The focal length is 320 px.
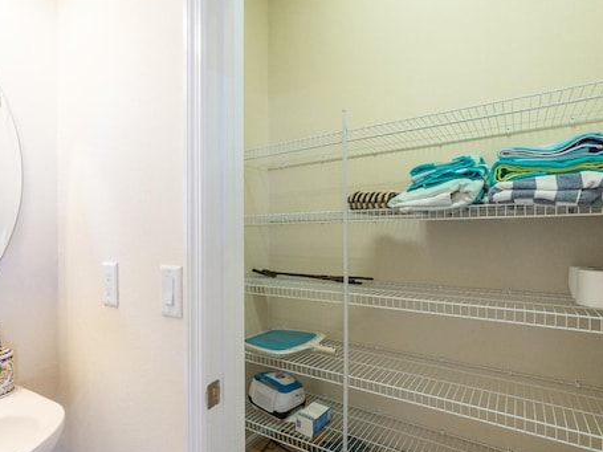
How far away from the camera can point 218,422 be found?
749 millimetres

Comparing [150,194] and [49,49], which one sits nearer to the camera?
[150,194]

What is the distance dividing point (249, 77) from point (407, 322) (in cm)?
142

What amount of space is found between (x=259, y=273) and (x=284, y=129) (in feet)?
2.54

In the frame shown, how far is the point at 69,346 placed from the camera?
3.43 ft

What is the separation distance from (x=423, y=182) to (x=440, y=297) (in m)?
0.45

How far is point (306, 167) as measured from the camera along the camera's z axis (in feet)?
5.41

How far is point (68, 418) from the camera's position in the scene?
3.42 ft

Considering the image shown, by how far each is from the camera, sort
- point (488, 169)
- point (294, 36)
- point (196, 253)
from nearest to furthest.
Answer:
point (196, 253) → point (488, 169) → point (294, 36)

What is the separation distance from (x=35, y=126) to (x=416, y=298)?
1385 mm

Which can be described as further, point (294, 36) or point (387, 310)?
point (294, 36)

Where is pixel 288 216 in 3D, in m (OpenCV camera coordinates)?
(-0.05, -0.04, 1.36)

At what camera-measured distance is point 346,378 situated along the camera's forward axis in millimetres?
1152

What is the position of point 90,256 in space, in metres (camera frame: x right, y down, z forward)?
(-0.63, 0.09, 0.98)

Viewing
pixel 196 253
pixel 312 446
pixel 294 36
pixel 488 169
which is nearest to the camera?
pixel 196 253

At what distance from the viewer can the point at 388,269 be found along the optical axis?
1433 millimetres

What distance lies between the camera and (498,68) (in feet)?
3.94

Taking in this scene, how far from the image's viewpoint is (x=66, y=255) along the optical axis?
41.8 inches

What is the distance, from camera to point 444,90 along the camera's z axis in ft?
4.28

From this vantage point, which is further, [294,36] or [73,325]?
[294,36]

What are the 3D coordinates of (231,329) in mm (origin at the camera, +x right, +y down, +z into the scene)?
(-167, 251, 776)

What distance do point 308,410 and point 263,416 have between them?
252 mm

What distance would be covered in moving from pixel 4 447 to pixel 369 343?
1.24 meters
